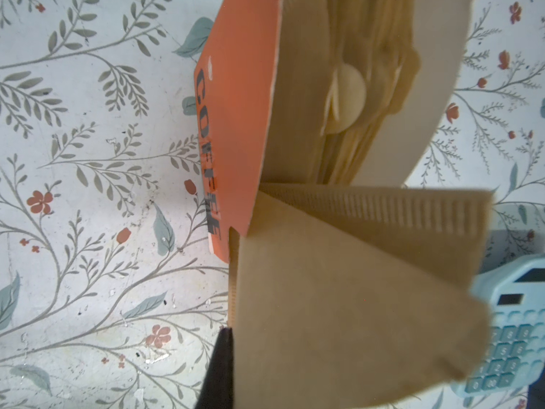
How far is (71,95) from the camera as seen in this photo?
0.122 meters

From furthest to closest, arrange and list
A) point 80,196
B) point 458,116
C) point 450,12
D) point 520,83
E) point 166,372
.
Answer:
1. point 520,83
2. point 458,116
3. point 166,372
4. point 80,196
5. point 450,12

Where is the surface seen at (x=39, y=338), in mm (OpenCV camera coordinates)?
(-140, 76, 127)

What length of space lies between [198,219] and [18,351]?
0.129 metres

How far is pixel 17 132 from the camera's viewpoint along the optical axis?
11.4cm

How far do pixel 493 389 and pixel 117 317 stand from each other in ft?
1.173

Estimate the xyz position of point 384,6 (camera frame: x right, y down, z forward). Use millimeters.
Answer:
(30, -51, 72)

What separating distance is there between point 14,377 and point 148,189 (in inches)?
5.18

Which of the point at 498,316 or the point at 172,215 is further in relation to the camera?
the point at 498,316

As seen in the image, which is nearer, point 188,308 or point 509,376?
point 188,308

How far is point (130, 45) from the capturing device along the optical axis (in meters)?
0.132

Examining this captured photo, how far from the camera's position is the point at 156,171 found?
0.476ft

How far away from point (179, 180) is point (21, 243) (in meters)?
0.096

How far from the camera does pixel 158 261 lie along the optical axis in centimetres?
15.1

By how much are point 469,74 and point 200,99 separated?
0.800 feet

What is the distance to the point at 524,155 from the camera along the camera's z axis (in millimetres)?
284

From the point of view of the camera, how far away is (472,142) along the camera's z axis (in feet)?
0.832

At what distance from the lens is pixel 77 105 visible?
124 mm

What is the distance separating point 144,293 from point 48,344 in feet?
0.200

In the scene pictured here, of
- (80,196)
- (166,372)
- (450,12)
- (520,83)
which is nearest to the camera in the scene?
(450,12)

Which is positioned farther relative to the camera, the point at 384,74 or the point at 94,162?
the point at 94,162

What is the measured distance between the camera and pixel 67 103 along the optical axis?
0.400 feet

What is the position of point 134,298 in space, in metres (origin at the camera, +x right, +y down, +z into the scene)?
(-0.090, 0.057, 0.147)
